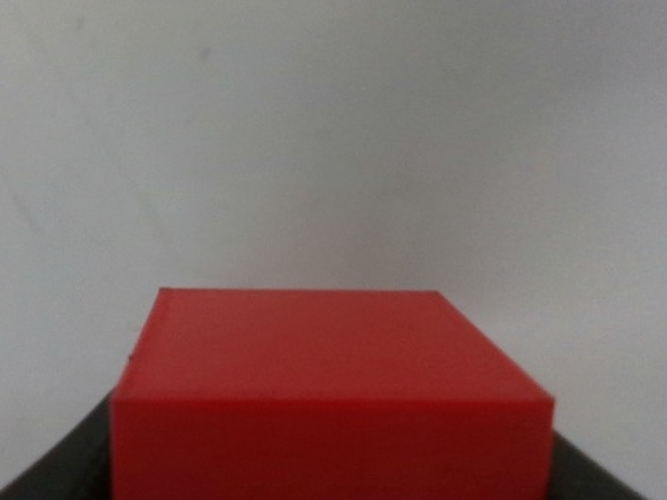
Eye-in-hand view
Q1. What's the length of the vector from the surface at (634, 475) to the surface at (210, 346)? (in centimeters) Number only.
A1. 12.4

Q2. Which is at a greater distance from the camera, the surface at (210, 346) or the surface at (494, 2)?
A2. surface at (494, 2)

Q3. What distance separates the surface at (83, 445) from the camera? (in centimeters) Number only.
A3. 9.3

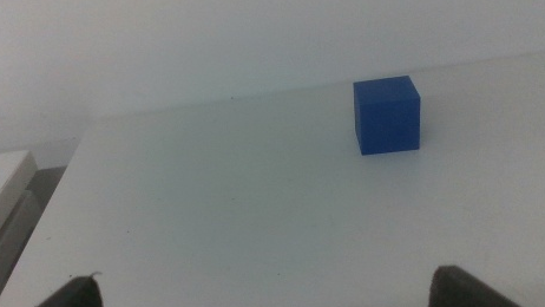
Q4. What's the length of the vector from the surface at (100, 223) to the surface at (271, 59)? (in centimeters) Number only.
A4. 27.3

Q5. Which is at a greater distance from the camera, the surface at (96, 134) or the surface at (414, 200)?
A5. surface at (96, 134)

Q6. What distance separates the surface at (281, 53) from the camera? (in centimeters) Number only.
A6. 60.5

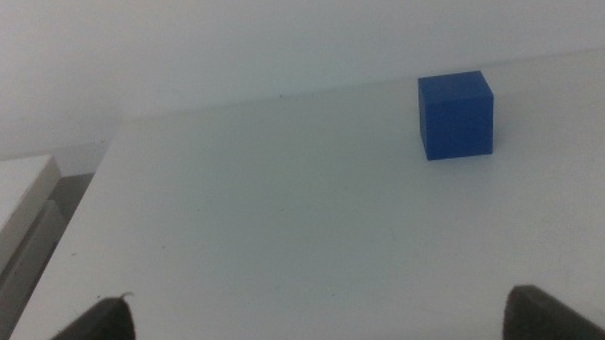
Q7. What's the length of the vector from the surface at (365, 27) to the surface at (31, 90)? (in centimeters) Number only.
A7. 34.6

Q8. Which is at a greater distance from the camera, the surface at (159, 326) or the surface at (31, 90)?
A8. surface at (31, 90)

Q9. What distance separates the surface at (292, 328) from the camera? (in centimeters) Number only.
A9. 34.9

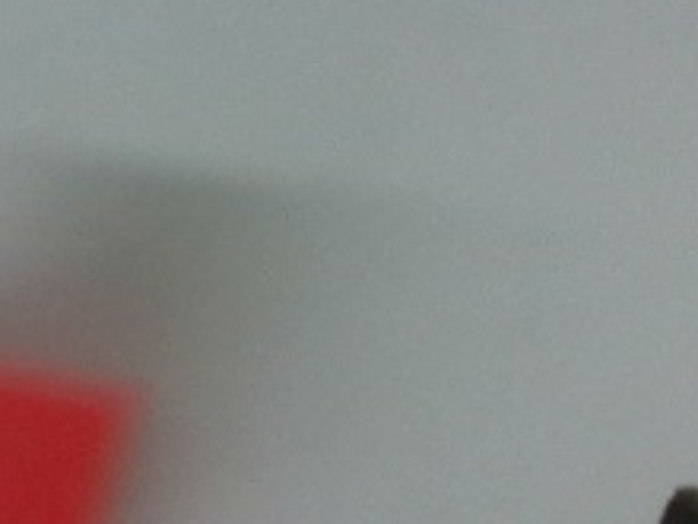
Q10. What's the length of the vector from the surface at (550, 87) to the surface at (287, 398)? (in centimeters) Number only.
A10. 8.8

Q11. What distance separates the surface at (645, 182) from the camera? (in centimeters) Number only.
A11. 32.2

